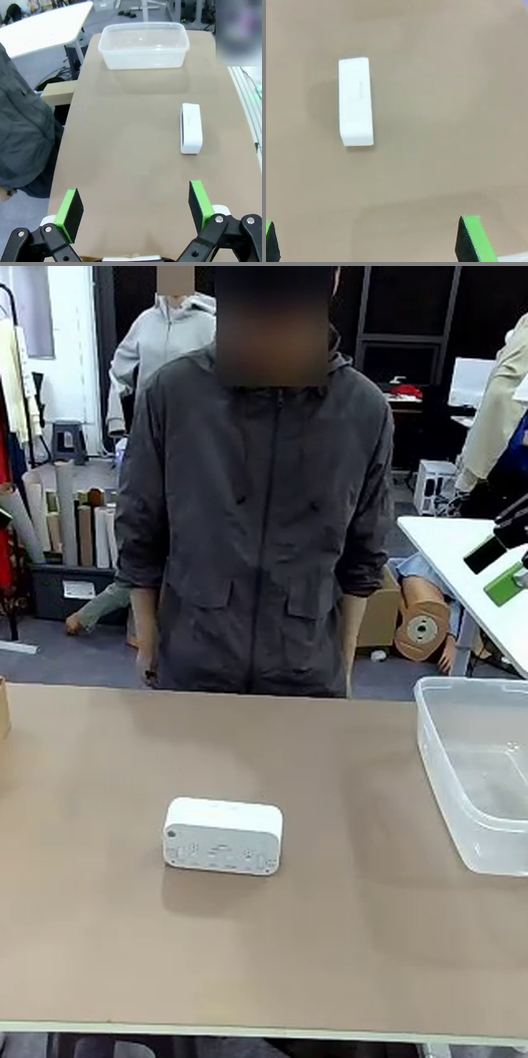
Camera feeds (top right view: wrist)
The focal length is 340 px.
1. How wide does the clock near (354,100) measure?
48 mm
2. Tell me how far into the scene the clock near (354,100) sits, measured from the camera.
504 mm
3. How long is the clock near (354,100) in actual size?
140 mm
